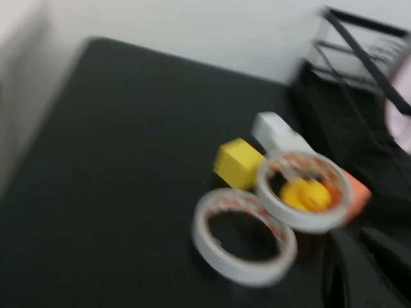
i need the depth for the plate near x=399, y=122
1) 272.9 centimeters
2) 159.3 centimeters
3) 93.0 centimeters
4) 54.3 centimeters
4)
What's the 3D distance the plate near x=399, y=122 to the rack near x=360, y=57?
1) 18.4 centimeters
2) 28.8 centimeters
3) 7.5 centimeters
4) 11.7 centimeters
4)
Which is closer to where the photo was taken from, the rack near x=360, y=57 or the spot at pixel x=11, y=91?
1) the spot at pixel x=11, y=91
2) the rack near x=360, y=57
2)
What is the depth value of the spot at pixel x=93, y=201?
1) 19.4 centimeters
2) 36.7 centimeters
2)
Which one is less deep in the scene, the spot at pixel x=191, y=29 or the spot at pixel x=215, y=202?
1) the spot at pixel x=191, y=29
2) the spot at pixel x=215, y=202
2)
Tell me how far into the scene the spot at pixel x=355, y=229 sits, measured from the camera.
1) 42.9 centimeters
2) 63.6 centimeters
1)
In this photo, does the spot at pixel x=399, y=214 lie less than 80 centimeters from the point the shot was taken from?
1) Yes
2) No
1)
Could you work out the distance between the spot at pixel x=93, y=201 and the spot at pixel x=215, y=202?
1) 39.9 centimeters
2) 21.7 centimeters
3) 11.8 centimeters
3)
